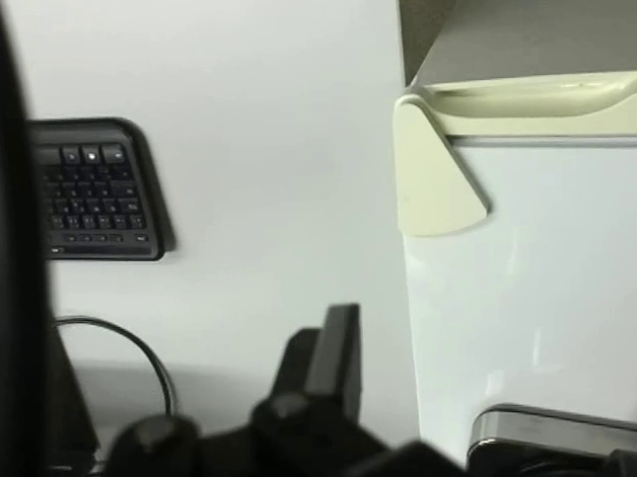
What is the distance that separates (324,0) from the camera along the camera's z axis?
0.699m

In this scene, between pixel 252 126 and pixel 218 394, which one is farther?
pixel 218 394

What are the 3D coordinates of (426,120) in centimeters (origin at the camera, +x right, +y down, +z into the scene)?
(8.2, -9.0, 55.7)

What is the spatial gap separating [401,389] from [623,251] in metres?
0.395

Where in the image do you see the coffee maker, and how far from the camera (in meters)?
(587,431), 0.638 meters

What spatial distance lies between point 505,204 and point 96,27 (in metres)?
0.454

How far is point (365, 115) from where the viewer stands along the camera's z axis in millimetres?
740

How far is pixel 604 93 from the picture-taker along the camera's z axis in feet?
1.746

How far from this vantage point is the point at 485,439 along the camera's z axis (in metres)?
0.668

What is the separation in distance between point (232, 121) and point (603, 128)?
394mm

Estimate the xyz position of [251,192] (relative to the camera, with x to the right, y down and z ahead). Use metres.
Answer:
(-0.070, -0.049, 0.824)

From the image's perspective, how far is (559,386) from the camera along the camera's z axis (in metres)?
0.654

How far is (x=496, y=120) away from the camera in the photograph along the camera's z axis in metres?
0.552

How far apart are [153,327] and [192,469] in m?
0.886

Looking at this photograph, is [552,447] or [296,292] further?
[296,292]

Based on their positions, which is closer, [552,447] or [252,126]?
[552,447]

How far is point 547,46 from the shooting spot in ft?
1.999

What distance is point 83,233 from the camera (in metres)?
0.903
